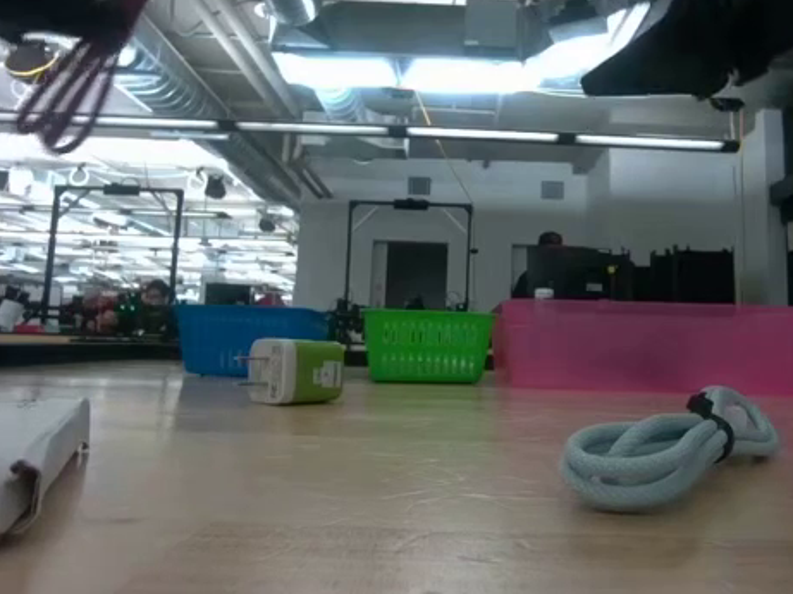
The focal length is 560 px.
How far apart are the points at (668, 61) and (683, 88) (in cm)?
2.6
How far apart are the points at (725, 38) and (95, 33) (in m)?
0.31
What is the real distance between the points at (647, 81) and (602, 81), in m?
0.03
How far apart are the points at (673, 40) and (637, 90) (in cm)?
3.2
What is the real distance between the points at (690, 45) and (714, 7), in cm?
2.6
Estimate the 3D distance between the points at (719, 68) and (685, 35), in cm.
3.4
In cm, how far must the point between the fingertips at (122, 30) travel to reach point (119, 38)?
0.4
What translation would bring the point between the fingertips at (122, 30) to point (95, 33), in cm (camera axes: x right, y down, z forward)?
-1.0, 0.4, -0.4
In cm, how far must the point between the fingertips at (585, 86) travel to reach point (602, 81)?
1.2
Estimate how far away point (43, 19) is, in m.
0.25
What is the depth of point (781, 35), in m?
0.24
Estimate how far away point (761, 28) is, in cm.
30.0
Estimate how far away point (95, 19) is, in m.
0.26
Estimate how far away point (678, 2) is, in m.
0.31
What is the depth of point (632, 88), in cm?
33.1
